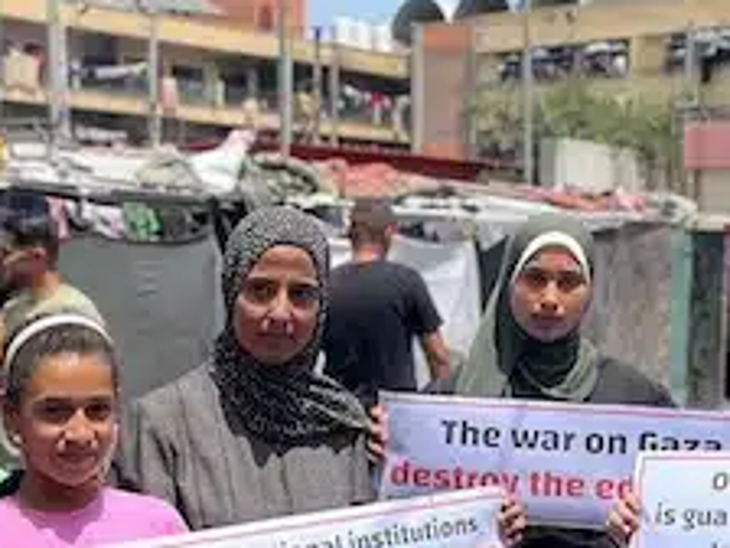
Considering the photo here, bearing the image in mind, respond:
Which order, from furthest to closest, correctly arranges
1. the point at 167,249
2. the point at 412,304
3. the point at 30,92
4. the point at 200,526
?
the point at 30,92
the point at 167,249
the point at 412,304
the point at 200,526

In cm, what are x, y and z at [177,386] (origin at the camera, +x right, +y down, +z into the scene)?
(-36, 22, 285)

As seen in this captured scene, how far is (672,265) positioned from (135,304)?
21.4 ft

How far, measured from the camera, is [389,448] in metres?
3.14

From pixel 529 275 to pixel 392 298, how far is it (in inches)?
144

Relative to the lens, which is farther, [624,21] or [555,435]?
[624,21]

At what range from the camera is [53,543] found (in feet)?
8.04

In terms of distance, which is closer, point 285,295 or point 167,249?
point 285,295

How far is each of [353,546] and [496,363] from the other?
24.9 inches

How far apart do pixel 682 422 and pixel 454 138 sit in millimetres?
54492

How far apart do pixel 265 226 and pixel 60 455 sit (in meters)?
0.67

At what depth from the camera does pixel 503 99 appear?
54.2 m

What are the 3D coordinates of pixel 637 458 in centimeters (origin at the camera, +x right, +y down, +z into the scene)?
(54, 37, 295)

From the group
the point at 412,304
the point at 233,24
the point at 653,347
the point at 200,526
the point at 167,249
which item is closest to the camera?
the point at 200,526

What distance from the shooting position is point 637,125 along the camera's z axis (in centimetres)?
4740

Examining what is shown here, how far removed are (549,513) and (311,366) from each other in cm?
59

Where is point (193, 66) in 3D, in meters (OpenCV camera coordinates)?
(-6.90, -8.35, 60.21)

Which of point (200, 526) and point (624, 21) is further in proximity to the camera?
point (624, 21)

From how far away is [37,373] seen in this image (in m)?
2.43

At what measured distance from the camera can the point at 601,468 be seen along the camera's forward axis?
3.04m

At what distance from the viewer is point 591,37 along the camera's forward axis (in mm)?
56173

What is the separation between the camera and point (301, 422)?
2.88 m

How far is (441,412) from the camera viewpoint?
3.12 metres
